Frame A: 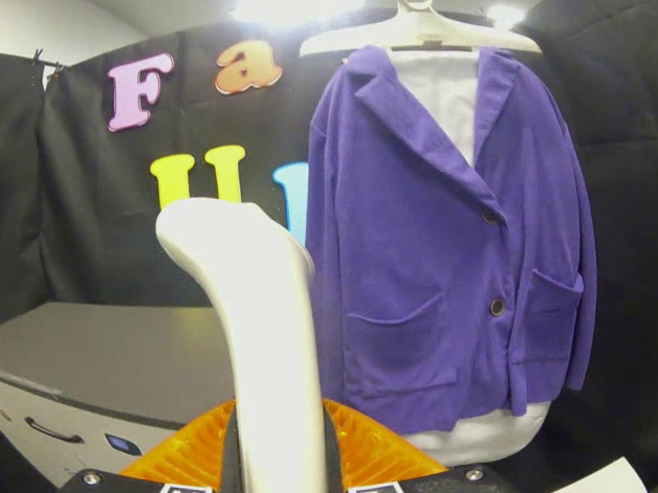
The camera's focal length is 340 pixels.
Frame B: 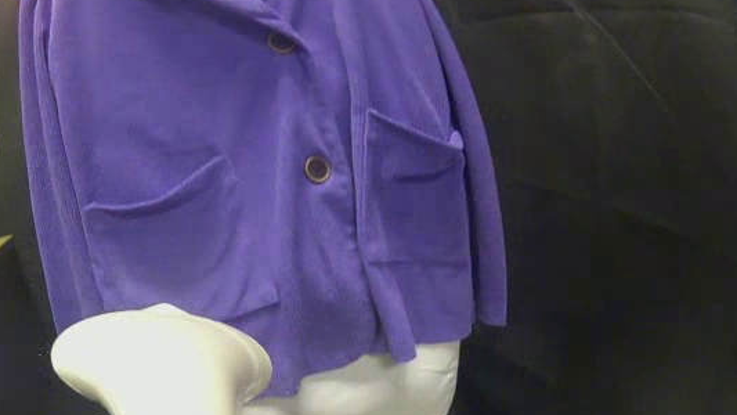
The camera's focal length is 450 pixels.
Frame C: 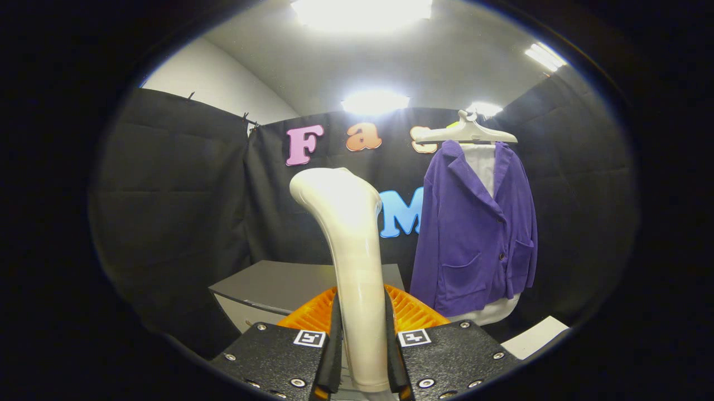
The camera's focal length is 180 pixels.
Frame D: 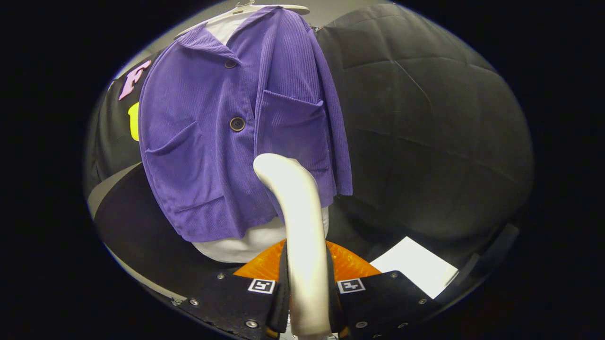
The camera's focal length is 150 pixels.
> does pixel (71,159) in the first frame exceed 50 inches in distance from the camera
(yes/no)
No
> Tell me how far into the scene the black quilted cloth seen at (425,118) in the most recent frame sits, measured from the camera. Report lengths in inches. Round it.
Maybe 14 inches.
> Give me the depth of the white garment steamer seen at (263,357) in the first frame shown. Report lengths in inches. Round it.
I'd say 5 inches.
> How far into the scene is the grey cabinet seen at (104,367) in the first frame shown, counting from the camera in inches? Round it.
About 13 inches from the camera.
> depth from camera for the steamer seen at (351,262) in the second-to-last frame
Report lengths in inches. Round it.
That's 5 inches.
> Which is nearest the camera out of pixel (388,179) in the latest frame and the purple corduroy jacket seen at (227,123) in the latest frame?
Looks like the purple corduroy jacket seen at (227,123) in the latest frame.
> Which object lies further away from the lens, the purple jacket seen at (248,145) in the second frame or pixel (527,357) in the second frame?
Pixel (527,357) in the second frame is more distant.
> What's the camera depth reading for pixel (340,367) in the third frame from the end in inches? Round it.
Roughly 15 inches.
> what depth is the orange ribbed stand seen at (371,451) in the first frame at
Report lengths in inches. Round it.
I'd say 4 inches.
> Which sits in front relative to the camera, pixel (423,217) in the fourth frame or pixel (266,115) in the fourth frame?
Pixel (266,115) in the fourth frame, it seems.
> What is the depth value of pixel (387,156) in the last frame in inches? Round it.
22 inches from the camera.
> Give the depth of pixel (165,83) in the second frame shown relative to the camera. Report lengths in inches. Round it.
13 inches or so.
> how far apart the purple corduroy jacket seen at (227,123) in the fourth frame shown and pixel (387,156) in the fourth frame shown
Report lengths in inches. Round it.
It comes to 23 inches.
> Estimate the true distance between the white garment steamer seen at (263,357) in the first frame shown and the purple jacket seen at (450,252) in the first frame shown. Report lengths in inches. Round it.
Approximately 12 inches.
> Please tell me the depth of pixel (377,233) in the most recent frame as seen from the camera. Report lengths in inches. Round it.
That's 26 inches.
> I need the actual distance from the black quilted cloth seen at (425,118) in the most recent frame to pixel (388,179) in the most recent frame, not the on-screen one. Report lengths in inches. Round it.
The distance is about 13 inches.
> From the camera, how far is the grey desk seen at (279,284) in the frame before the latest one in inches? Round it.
17 inches or so.
